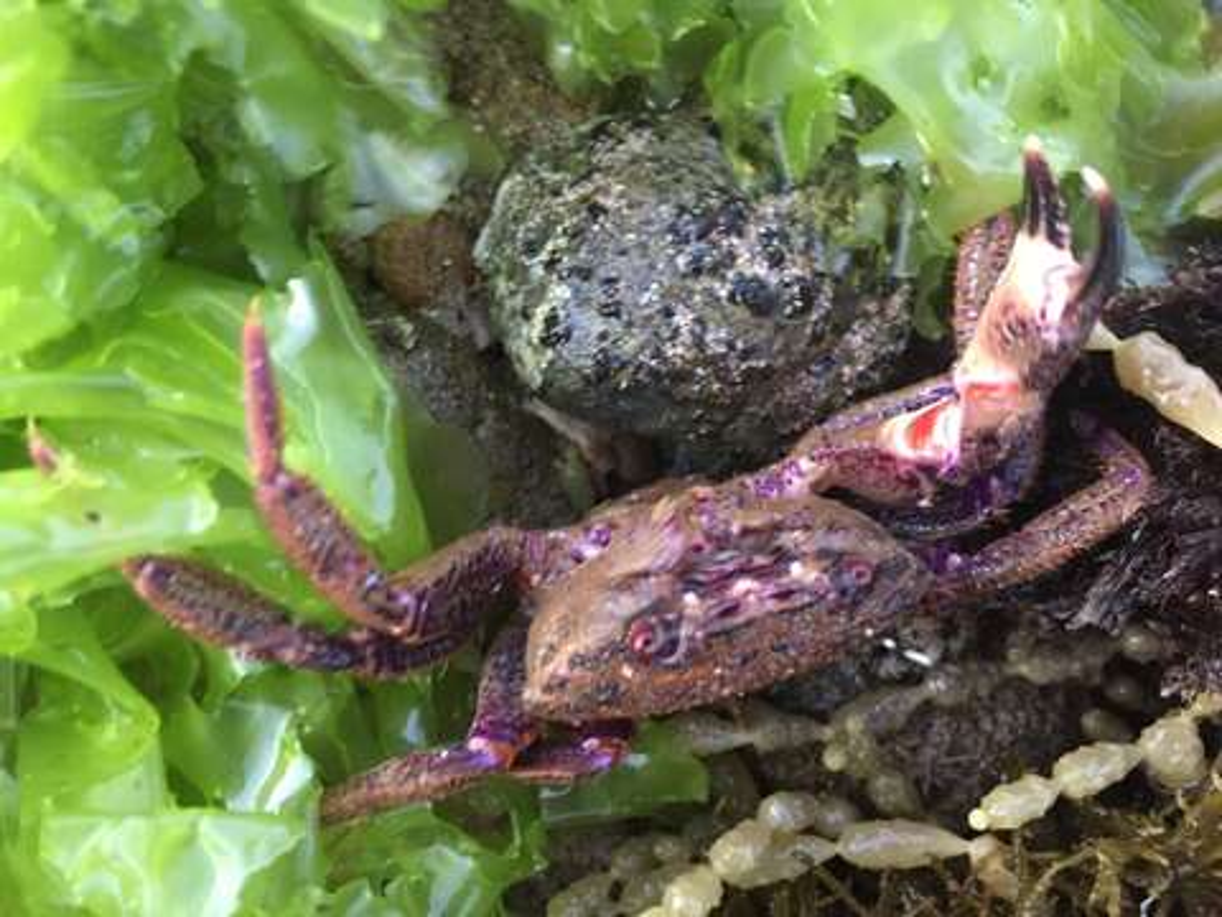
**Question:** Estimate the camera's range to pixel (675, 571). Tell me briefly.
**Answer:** Pixel (675, 571) appears at a camera distance of 26.6 centimetres.

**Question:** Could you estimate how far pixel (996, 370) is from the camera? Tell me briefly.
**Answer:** Pixel (996, 370) lies at roughly 26.1 centimetres from the camera.

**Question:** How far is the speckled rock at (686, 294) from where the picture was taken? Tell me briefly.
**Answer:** Looking through the camera, the speckled rock at (686, 294) is about 27.2 centimetres away.

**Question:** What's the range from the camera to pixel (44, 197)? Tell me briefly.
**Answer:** Along the camera's viewing axis, pixel (44, 197) is 26.1 centimetres out.

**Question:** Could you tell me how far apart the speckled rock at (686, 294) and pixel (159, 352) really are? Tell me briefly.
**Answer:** The segment joining the speckled rock at (686, 294) and pixel (159, 352) has a length of 5.1 centimetres.

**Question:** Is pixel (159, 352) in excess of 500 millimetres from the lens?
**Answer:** no

